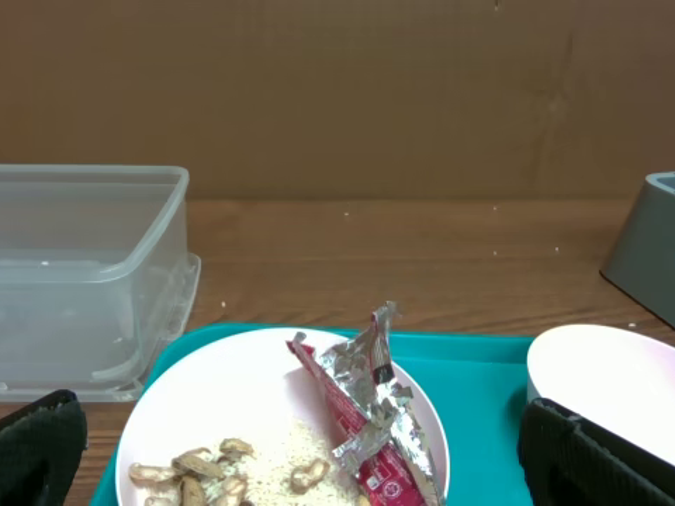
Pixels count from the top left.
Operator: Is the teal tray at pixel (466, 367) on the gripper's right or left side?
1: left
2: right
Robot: 2
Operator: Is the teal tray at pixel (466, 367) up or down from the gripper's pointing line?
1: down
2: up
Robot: 1
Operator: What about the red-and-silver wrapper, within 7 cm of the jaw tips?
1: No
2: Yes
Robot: 1
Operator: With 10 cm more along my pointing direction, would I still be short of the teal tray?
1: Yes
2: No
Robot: 1
